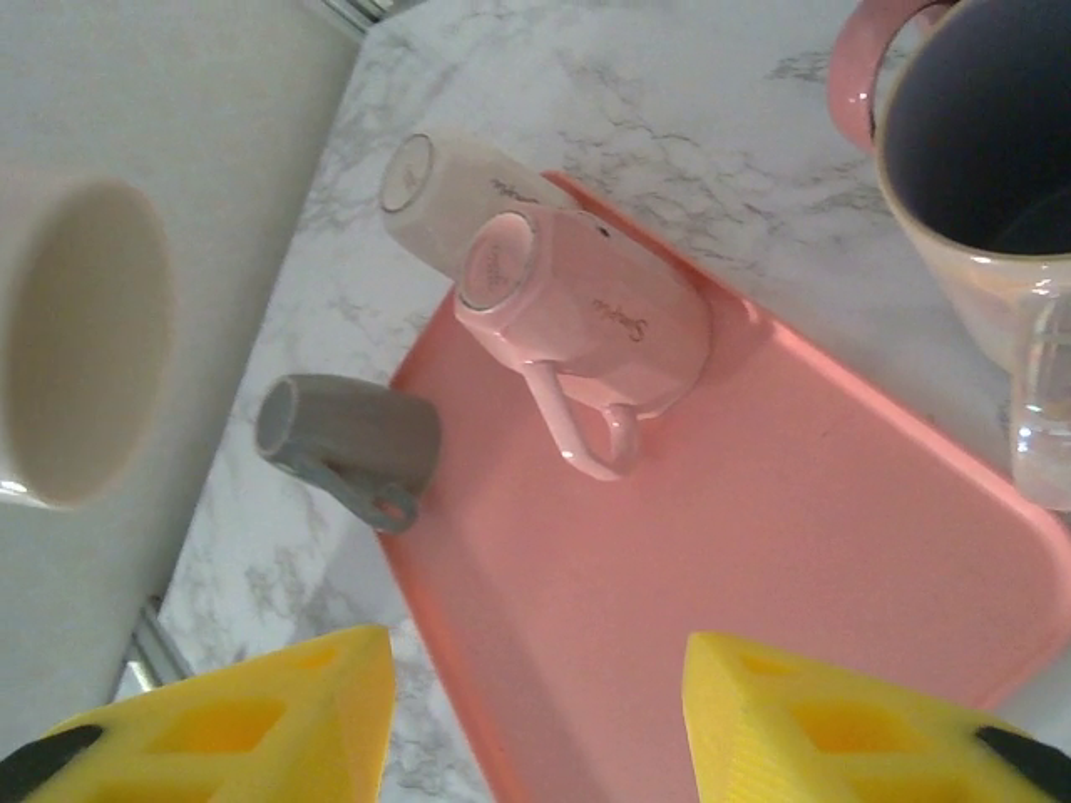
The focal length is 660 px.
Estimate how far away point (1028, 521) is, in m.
0.222
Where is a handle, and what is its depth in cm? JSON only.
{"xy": [541, 375], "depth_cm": 29.0}
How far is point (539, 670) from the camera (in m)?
0.346
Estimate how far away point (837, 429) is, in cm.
27.5
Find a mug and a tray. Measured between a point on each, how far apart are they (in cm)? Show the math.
Mug: at (599, 325), depth ≈ 28.3 cm
Tray: at (794, 514), depth ≈ 27.8 cm
Offset in the image plane ≈ 11.5 cm
Depth offset = 28.3 - 27.8 = 0.5 cm
Total distance = √(offset in the image plane² + depth offset²) = √(11.5² + 0.5²) = 11.5 cm
